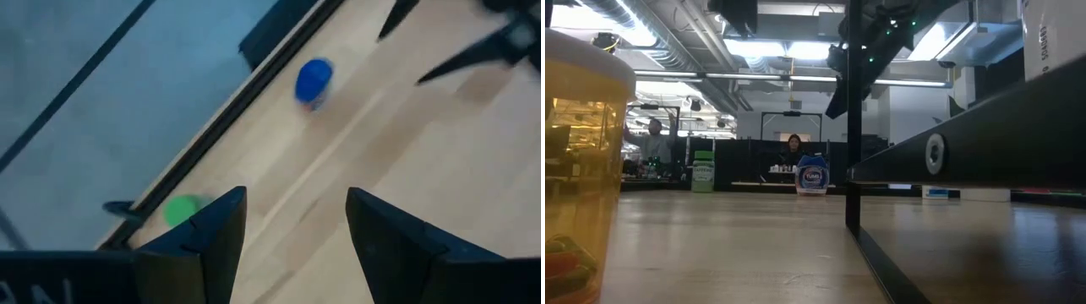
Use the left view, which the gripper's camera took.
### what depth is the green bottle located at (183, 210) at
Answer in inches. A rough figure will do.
14 inches

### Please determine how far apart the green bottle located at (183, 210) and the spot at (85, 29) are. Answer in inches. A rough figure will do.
67 inches

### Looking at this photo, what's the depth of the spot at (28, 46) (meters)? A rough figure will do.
1.57 meters

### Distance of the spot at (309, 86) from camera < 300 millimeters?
no

